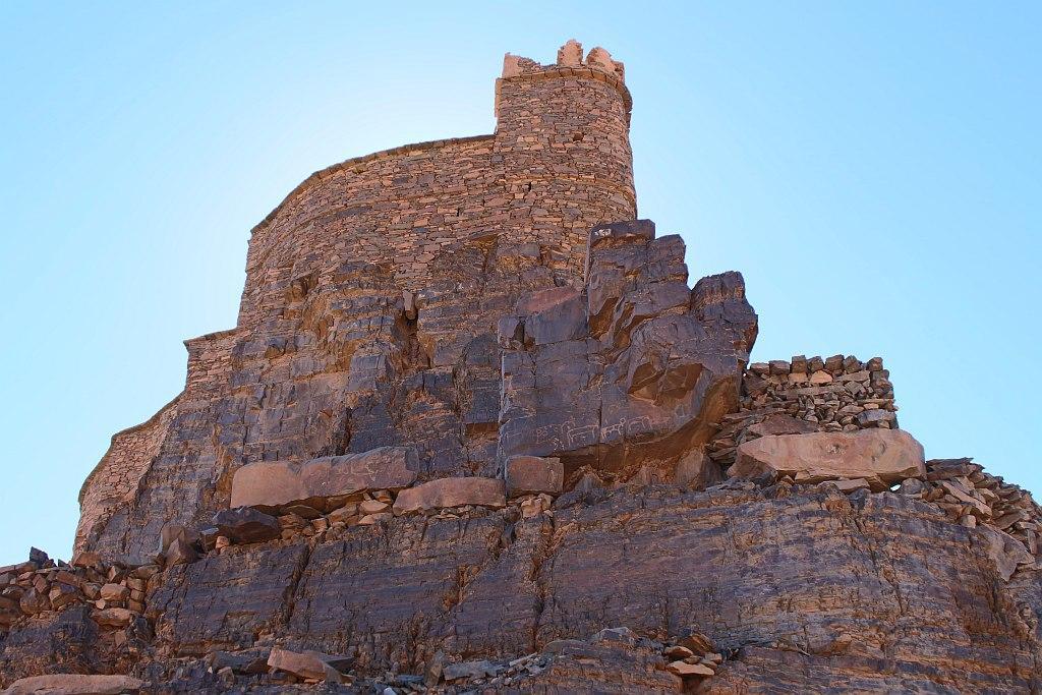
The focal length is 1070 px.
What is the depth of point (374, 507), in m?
10.406
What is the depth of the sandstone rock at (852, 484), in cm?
916.4
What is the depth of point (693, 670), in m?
7.582
